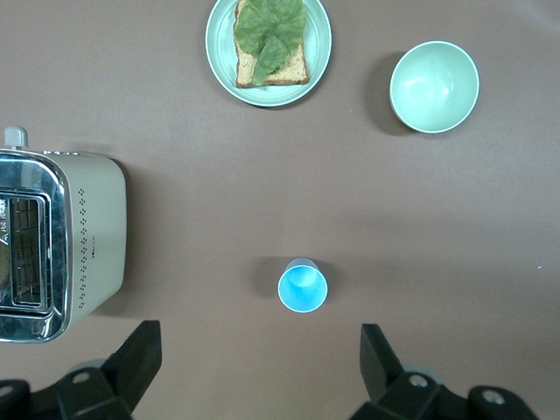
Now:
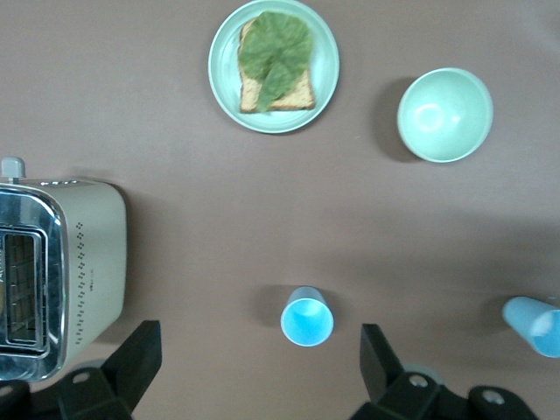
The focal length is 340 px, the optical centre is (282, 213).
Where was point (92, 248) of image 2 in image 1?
[93, 216]
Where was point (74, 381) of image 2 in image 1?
on the gripper
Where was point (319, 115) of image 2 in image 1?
[313, 89]
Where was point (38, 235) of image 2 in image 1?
[42, 199]
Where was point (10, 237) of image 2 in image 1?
[14, 201]
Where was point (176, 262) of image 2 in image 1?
[175, 234]
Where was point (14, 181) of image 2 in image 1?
[17, 148]
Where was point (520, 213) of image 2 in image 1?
[508, 184]
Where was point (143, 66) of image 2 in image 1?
[141, 42]
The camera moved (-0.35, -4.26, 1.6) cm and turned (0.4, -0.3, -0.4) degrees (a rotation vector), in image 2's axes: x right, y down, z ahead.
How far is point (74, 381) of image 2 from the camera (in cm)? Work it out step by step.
Match in image 1: it moves with the camera, so can't triangulate
Depth by eye: about 10.4 cm
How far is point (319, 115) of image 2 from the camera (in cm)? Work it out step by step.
Match in image 1: (313, 89)
Lens distortion: small
Without the rotation = (313, 89) rotated by (-0.4, 0.3, 0.4) degrees = (316, 92)
Parallax in y = 92 - 115 = -23 px
Pixels from centre = 92 - 213 = -121 px
Depth = (focal length * move down - pixels from centre * move ahead) / parallax = (340 * (-4.26) - (-121) * 1.6) / (-23) = (-1448.4 - (-193.6)) / (-23) = -1254.8 / (-23) = 54.6 cm
